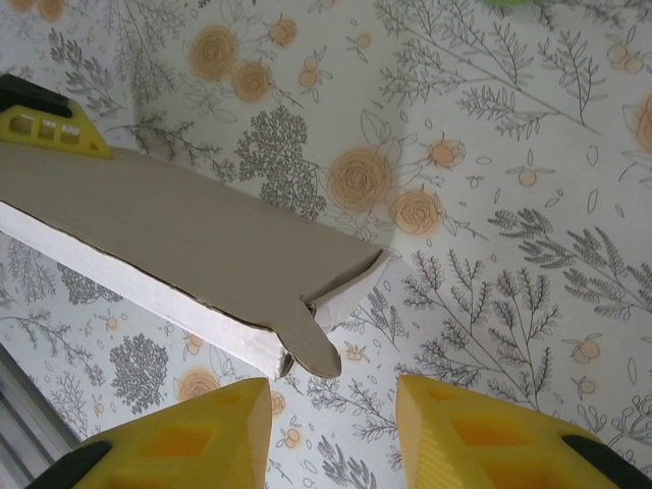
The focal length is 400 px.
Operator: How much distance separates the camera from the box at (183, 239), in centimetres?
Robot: The box at (183, 239) is at a depth of 15 centimetres.
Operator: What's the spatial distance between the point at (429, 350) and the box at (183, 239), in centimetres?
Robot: The segment joining the point at (429, 350) and the box at (183, 239) has a length of 16 centimetres.
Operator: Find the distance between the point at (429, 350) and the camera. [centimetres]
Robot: The distance between the lens and the point at (429, 350) is 24 centimetres.
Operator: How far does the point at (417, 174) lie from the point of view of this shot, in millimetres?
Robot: From where the picture was taken, the point at (417, 174) is about 243 millimetres away.
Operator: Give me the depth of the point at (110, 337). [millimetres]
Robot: From the viewpoint of this photo, the point at (110, 337) is 319 millimetres away.
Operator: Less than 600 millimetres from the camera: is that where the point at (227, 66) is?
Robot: yes
